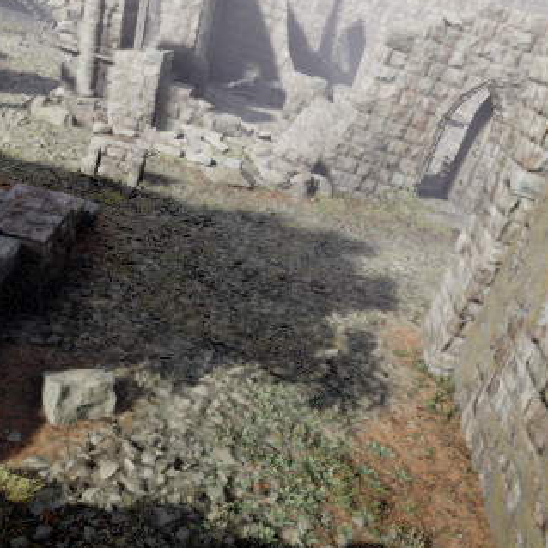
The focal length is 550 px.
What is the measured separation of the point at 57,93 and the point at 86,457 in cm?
1369

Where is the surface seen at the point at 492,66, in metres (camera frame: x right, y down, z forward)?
(6.28, -5.94, 15.58)

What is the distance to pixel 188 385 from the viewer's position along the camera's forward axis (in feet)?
24.3

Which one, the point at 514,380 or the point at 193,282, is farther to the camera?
the point at 193,282

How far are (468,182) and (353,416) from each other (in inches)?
482

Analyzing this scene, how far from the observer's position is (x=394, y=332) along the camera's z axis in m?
10.1

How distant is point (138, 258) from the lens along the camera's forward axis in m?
10.2

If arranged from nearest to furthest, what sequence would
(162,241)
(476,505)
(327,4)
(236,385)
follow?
(476,505) → (236,385) → (162,241) → (327,4)

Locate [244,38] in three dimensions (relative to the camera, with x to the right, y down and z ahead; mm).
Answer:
(-1269, -10626, 25136)

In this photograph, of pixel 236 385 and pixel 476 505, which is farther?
pixel 236 385

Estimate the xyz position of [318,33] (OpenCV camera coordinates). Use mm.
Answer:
(2753, -14425, 33197)

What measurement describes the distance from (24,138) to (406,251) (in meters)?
10.4

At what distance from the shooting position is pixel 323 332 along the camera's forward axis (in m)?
9.49

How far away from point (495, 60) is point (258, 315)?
11233mm

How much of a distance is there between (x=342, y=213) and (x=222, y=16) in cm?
1395

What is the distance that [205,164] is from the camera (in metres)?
15.8

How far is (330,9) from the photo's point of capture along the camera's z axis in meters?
32.9

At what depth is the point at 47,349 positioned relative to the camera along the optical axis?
24.3 ft

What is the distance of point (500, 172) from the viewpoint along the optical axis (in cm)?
841

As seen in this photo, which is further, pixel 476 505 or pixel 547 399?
pixel 476 505

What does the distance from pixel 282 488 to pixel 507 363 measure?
3424mm

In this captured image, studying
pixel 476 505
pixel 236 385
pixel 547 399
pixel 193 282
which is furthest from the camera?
pixel 193 282

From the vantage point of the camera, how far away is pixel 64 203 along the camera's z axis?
29.0ft
